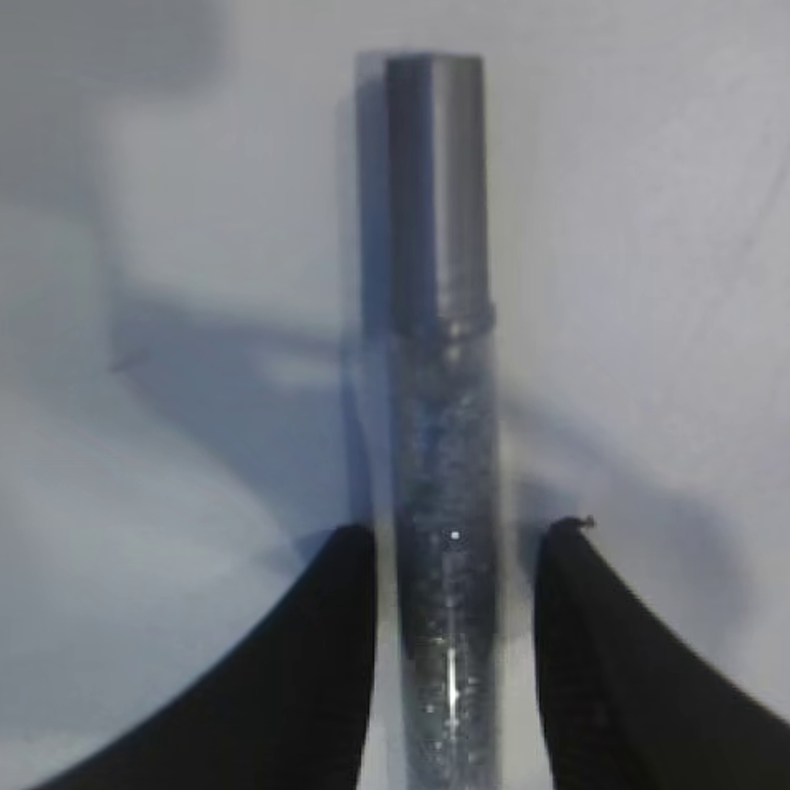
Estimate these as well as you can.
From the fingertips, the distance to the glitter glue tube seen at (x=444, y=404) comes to three centimetres.
